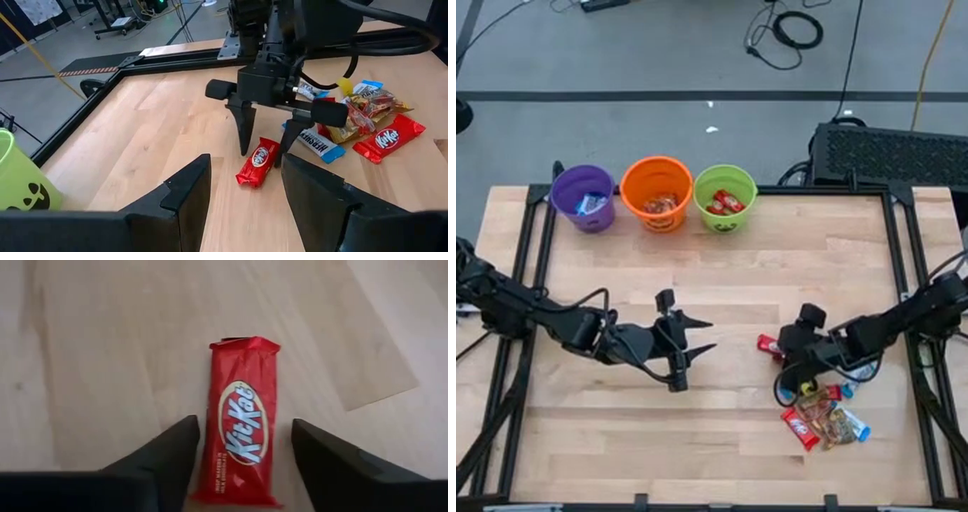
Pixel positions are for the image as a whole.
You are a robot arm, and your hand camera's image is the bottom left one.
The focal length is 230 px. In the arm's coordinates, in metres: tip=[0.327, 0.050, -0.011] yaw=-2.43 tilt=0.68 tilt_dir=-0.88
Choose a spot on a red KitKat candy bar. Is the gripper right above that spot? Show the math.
Red KitKat candy bar: pixel (243, 421)
Spot straight below the gripper: (248, 425)
Offset right in the picture ≈ -0.004 m
Offset up in the picture ≈ 0.000 m
Picture right, in the arm's axes = (cos(yaw), sin(yaw)) = (cos(-2.43), sin(-2.43)) = (-0.757, -0.653)
Picture up, in the arm's axes = (-sin(yaw), cos(yaw)) = (0.653, -0.757)
Move = offset right × picture right + offset up × picture up = -0.004 × (-0.757, -0.653) + 0.000 × (0.653, -0.757) = (0.003, 0.003) m
Goal = tip + move = (0.327, 0.050) + (0.003, 0.003) = (0.330, 0.053) m
Distance to move = √(0.003² + 0.003²) = 0.004 m
Lined up (within 0.02 m)? 0.004 < 0.02, so yes
